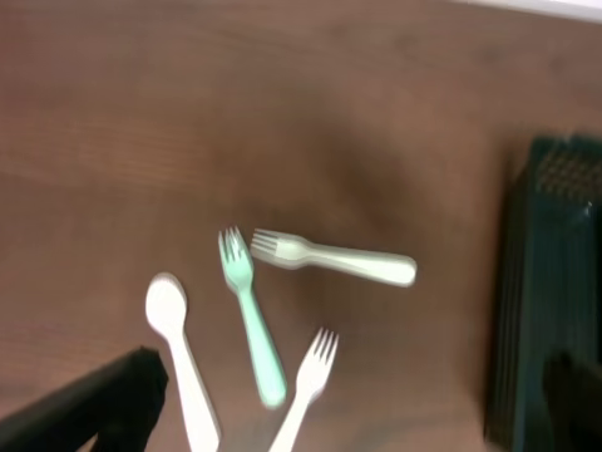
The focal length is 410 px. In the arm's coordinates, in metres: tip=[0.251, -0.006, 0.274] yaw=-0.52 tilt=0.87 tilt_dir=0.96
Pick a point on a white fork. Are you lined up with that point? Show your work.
White fork: at (317, 362)
Going straight down, the gripper lands at: (314, 393)
Error right in the image ≈ 0.001 m
Error up in the image ≈ 0.026 m
Image right, in the arm's axes = (cos(yaw), sin(yaw)) = (cos(-0.52), sin(-0.52)) = (0.868, -0.497)
Image up, in the arm's axes = (-sin(yaw), cos(yaw)) = (0.497, 0.868)
Move = error right × image right + error up × image up = 0.001 × (0.868, -0.497) + 0.026 × (0.497, 0.868) = (0.014, 0.022) m
Goal = tip + move = (0.251, -0.006) + (0.014, 0.022) = (0.265, 0.016) m
Length of the move = √(0.014² + 0.022²) = 0.026 m
Lined up (within 0.02 m)? 0.026 ≥ 0.02, so no
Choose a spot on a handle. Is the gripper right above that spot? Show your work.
Handle: at (267, 369)
Going straight down, the gripper lands at: (314, 393)
Error right in the image ≈ -0.042 m
Error up in the image ≈ 0.019 m
Image right, in the arm's axes = (cos(yaw), sin(yaw)) = (cos(-0.52), sin(-0.52)) = (0.868, -0.497)
Image up, in the arm's axes = (-sin(yaw), cos(yaw)) = (0.497, 0.868)
Move = error right × image right + error up × image up = -0.042 × (0.868, -0.497) + 0.019 × (0.497, 0.868) = (-0.027, 0.037) m
Goal = tip + move = (0.251, -0.006) + (-0.027, 0.037) = (0.224, 0.031) m
Length of the move = √((-0.027)² + 0.037²) = 0.046 m
Lined up (within 0.02 m)? 0.046 ≥ 0.02, so no
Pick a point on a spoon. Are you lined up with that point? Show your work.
Spoon: at (164, 294)
Going straight down, the gripper lands at: (314, 393)
Error right in the image ≈ -0.140 m
Error up in the image ≈ 0.082 m
Image right, in the arm's axes = (cos(yaw), sin(yaw)) = (cos(-0.52), sin(-0.52)) = (0.868, -0.497)
Image up, in the arm's axes = (-sin(yaw), cos(yaw)) = (0.497, 0.868)
Move = error right × image right + error up × image up = -0.140 × (0.868, -0.497) + 0.082 × (0.497, 0.868) = (-0.081, 0.141) m
Goal = tip + move = (0.251, -0.006) + (-0.081, 0.141) = (0.170, 0.135) m
Length of the move = √((-0.081)² + 0.141²) = 0.163 m
Lined up (within 0.02 m)? 0.163 ≥ 0.02, so no
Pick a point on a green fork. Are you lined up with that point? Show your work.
Green fork: at (237, 261)
Going straight down, the gripper lands at: (314, 393)
Error right in the image ≈ -0.079 m
Error up in the image ≈ 0.115 m
Image right, in the arm's axes = (cos(yaw), sin(yaw)) = (cos(-0.52), sin(-0.52)) = (0.868, -0.497)
Image up, in the arm's axes = (-sin(yaw), cos(yaw)) = (0.497, 0.868)
Move = error right × image right + error up × image up = -0.079 × (0.868, -0.497) + 0.115 × (0.497, 0.868) = (-0.011, 0.139) m
Goal = tip + move = (0.251, -0.006) + (-0.011, 0.139) = (0.240, 0.133) m
Length of the move = √((-0.011)² + 0.139²) = 0.139 m
Lined up (within 0.02 m)? 0.139 ≥ 0.02, so no
